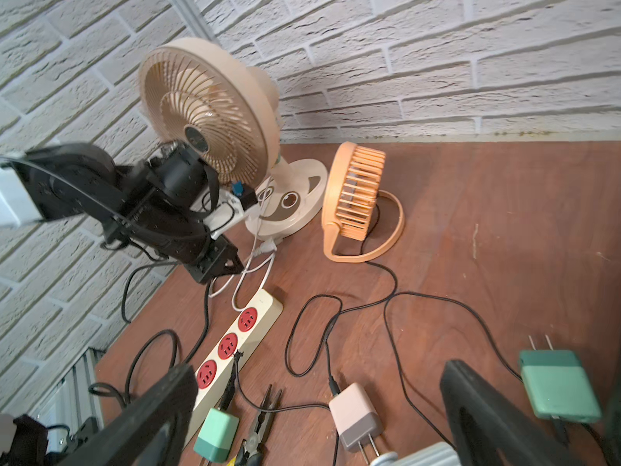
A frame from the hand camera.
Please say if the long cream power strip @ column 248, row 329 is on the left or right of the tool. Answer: Left, I think.
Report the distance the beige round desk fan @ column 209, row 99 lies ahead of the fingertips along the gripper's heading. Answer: Around 34.4 cm forward.
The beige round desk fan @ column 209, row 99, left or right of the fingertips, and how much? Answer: It's 16.0 cm left.
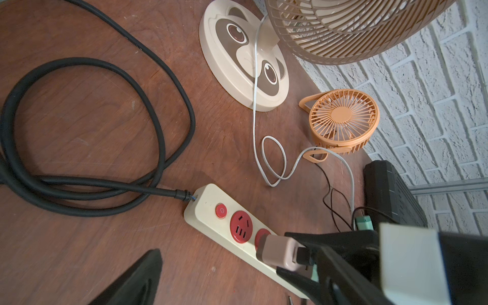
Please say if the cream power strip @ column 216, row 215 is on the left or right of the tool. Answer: Left, I think.
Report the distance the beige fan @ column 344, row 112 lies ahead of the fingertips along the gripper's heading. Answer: Around 29.5 cm forward.
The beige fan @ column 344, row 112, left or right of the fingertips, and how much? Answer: It's 21.9 cm right.
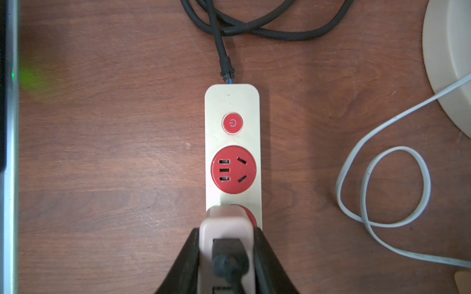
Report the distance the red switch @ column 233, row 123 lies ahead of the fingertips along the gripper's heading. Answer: Around 6.6 cm forward.
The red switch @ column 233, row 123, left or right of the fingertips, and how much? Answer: It's 0.3 cm right.
